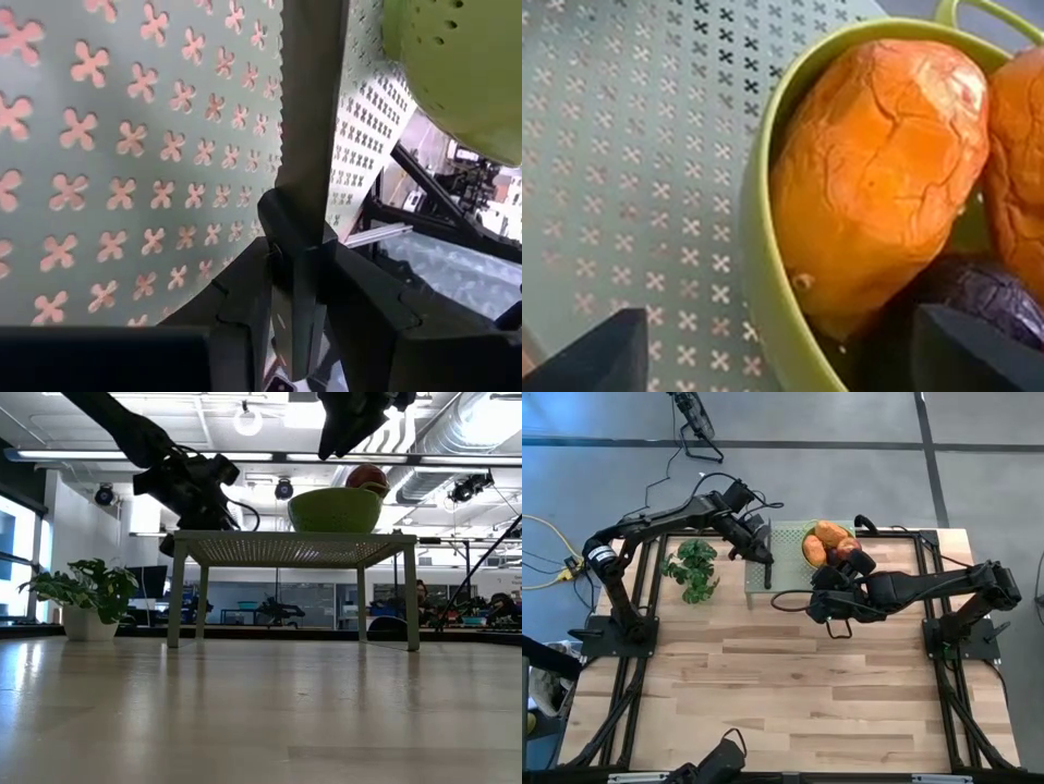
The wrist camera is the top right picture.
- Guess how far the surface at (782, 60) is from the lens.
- 29.8 cm or so.
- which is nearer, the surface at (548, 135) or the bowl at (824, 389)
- The bowl at (824, 389) is in front.
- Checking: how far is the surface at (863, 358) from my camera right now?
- Close to 20.5 cm.
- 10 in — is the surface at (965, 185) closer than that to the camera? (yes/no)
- yes
